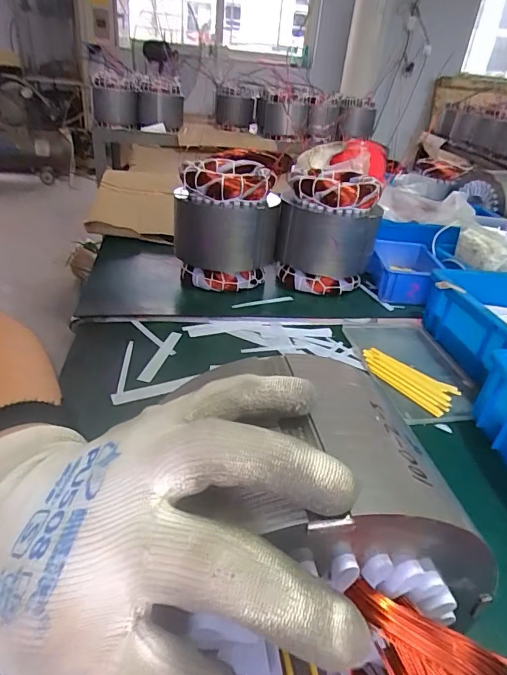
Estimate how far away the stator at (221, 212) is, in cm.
65.2
